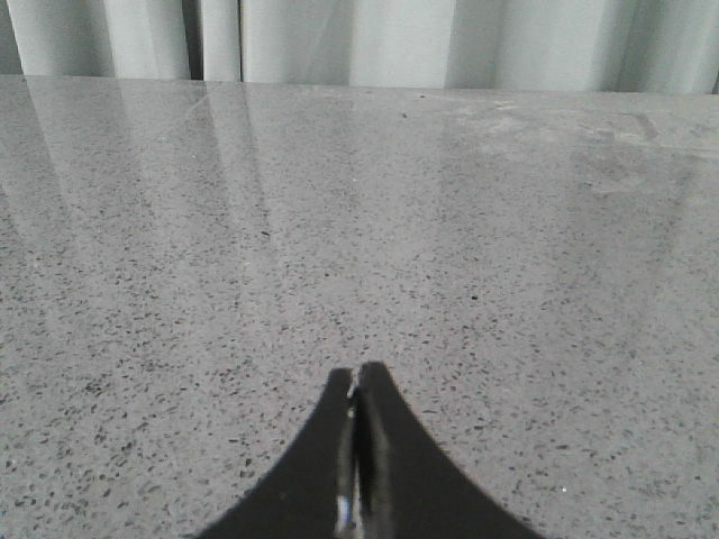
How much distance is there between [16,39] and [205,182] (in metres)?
0.423

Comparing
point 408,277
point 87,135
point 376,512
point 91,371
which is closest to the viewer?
point 376,512

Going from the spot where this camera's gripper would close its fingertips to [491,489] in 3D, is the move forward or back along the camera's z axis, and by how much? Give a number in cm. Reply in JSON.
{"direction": "forward", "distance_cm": 6.0}

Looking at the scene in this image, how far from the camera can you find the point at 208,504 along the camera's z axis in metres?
0.171

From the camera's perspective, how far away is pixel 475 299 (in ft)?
0.874

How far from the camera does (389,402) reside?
0.093m

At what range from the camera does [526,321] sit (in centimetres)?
25.2

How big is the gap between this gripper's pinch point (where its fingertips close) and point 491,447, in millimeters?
93

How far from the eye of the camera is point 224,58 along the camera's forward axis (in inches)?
24.25

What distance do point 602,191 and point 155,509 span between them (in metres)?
0.335

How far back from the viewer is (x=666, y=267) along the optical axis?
0.968ft

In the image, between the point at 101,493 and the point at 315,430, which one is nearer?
the point at 315,430

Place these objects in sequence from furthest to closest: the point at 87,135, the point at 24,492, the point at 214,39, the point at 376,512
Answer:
1. the point at 214,39
2. the point at 87,135
3. the point at 24,492
4. the point at 376,512

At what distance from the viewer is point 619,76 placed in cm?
63.4

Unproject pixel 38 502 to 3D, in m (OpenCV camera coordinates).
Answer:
(-0.097, 0.075, 0.170)

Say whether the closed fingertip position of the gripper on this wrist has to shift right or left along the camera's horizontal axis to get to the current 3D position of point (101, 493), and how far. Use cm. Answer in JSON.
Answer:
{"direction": "left", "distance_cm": 8.2}

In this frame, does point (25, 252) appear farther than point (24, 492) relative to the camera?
Yes

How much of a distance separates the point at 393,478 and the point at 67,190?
1.191ft

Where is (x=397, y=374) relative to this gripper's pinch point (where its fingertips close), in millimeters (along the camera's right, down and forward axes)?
(14, 15, 105)

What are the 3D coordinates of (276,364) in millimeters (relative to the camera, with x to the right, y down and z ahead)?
(-32, 44, 224)

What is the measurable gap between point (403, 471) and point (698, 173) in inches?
16.87

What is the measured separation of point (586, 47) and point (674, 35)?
0.306ft

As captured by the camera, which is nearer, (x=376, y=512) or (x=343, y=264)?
(x=376, y=512)

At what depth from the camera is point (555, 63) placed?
0.609 metres

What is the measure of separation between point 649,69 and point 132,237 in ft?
1.908

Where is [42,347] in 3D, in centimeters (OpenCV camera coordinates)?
(-13.0, 3.8, 23.2)

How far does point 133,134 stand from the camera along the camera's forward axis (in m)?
0.470
